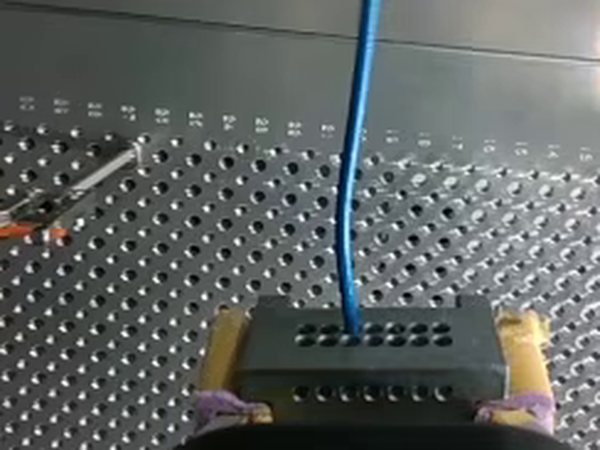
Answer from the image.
Q: What's the camera's distance to point <188, 84>?
(1) 91.5 cm
(2) 195.9 cm
(3) 419.3 cm
(4) 42.8 cm
A: 4
Q: What's the camera's distance to point <45, 143>?
(1) 23.5 cm
(2) 83.2 cm
(3) 44.2 cm
(4) 12.5 cm
A: 3
Q: What's the camera's distance to point <165, 55>?
(1) 21.1 cm
(2) 42.4 cm
(3) 10.5 cm
A: 2
Q: What's the camera's distance to point <109, 328>?
(1) 48.8 cm
(2) 22.3 cm
A: 1
Q: What's the camera's distance to point <298, 18>?
(1) 63.0 cm
(2) 41.2 cm
A: 2
Q: What's the camera's distance to point <153, 357>?
(1) 32.6 cm
(2) 49.7 cm
A: 2
